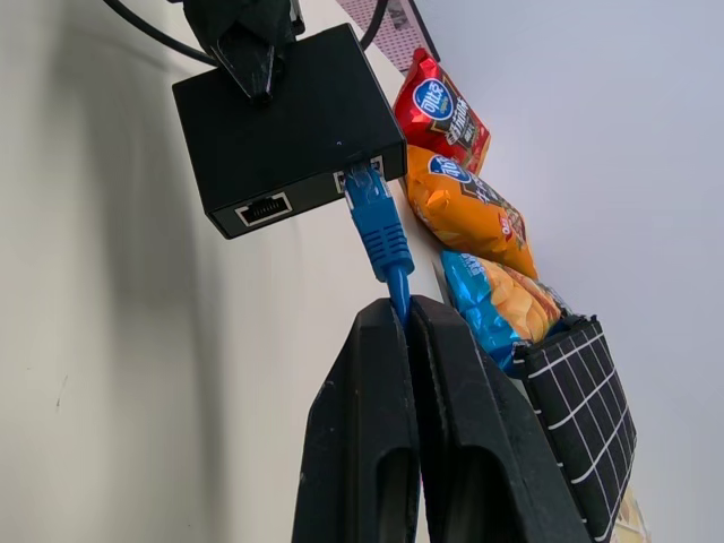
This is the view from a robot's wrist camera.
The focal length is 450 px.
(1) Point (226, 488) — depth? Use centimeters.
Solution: 17 cm.
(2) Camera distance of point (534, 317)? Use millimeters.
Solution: 418 mm.
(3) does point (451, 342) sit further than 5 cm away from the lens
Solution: Yes.
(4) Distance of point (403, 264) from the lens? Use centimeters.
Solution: 11 cm.
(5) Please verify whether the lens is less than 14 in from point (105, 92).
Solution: Yes.
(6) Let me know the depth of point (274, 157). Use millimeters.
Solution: 138 mm.
